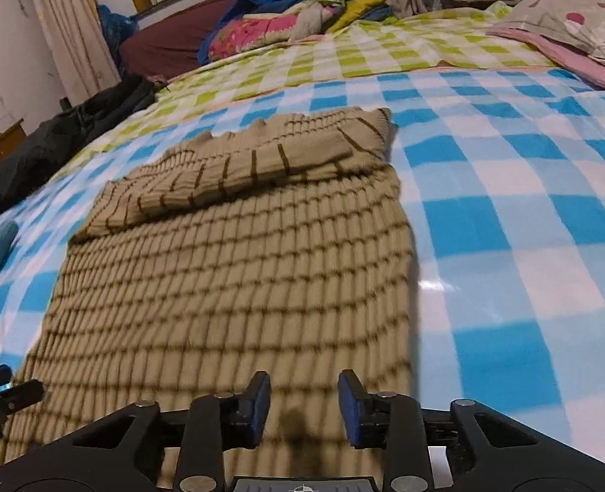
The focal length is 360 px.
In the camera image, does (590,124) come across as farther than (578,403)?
Yes

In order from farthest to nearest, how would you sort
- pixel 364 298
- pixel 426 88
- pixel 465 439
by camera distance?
1. pixel 426 88
2. pixel 364 298
3. pixel 465 439

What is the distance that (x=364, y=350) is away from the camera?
0.602 feet

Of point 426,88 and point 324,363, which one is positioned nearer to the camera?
point 324,363

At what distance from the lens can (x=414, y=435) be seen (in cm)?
6.9

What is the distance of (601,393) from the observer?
5.11 inches

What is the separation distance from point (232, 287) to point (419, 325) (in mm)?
128

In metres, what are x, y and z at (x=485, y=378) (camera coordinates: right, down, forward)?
(0.096, 0.067, 0.161)

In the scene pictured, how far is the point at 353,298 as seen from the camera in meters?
0.212

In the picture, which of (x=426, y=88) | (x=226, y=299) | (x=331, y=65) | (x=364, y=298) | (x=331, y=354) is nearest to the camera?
(x=331, y=354)

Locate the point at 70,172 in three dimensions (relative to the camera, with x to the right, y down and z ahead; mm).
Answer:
(-573, -200, 749)

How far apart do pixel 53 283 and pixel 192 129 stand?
374mm

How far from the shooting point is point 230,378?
0.189m

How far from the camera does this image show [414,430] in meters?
0.071

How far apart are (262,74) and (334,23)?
1077mm

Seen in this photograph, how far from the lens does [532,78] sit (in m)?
0.487

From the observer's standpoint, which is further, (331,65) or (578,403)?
(331,65)

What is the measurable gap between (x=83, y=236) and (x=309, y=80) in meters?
0.488

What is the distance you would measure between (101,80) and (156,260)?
240.0 cm

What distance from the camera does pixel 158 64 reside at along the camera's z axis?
204.9 centimetres

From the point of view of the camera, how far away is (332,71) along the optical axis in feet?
2.159

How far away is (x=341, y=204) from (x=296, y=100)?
35.7 cm

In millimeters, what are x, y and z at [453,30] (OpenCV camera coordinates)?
(420, -628, 827)
